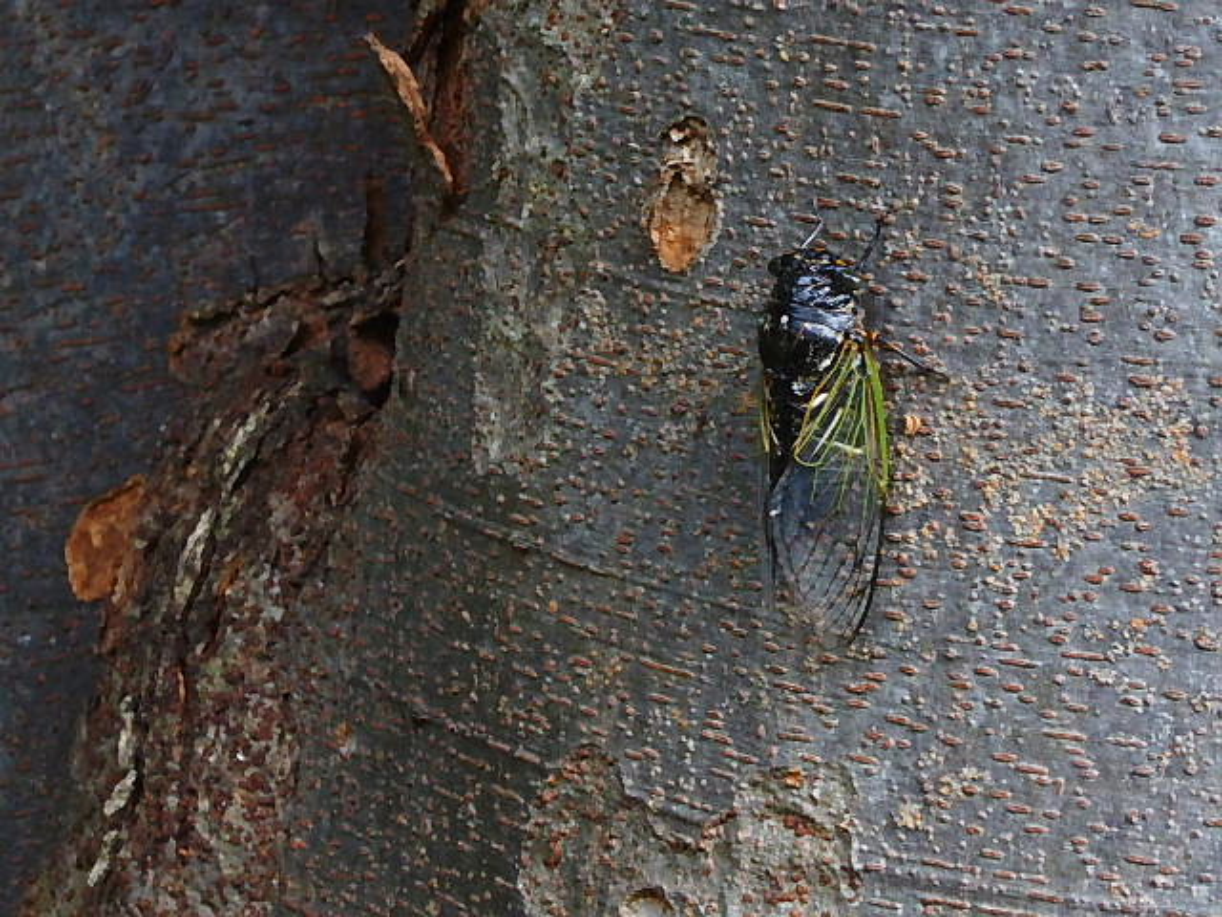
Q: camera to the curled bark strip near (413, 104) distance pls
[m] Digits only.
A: 0.312
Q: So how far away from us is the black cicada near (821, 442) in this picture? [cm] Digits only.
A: 29.1
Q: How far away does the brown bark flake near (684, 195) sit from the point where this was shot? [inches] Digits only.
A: 11.2
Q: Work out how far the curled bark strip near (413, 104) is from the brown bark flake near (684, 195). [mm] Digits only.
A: 50
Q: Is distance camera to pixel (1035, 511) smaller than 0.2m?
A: No
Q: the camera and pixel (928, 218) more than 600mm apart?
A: No
